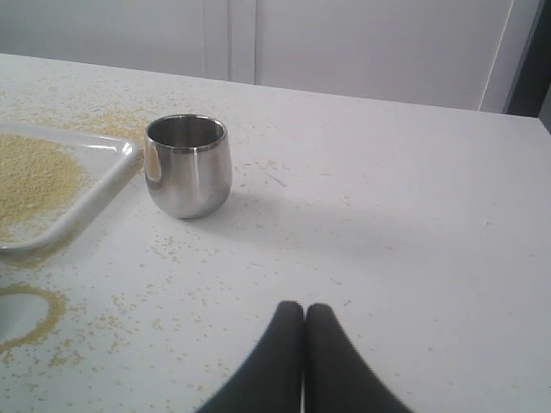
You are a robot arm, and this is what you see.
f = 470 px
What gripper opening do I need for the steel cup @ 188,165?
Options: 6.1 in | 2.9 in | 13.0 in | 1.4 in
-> 2.9 in
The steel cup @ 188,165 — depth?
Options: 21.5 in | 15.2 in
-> 15.2 in
